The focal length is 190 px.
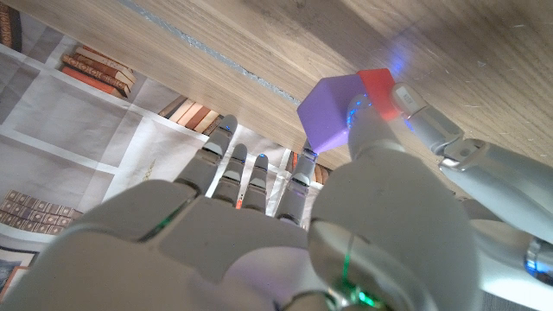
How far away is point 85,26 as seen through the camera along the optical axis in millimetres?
366

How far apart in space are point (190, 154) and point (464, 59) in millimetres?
535

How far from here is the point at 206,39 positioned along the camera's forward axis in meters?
0.28

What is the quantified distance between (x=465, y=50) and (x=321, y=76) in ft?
0.46

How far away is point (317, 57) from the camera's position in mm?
235

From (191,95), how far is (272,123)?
0.720ft

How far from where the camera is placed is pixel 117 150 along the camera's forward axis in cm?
46.2

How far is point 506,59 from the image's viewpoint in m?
0.16

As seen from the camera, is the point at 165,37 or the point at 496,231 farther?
the point at 165,37

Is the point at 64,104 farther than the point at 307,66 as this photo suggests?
Yes

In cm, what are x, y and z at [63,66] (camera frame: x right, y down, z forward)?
(-50.0, -20.4, 44.8)

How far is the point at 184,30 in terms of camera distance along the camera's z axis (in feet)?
0.91

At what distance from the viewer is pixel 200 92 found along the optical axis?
45.3 cm

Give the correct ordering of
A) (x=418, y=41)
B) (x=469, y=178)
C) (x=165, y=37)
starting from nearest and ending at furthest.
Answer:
(x=469, y=178) → (x=418, y=41) → (x=165, y=37)

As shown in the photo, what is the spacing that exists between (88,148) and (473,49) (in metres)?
0.67

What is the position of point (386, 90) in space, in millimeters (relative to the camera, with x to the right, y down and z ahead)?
(86, -54, 156)

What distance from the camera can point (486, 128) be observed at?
0.24 m

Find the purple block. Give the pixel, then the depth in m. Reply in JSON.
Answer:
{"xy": [336, 107], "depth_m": 0.134}
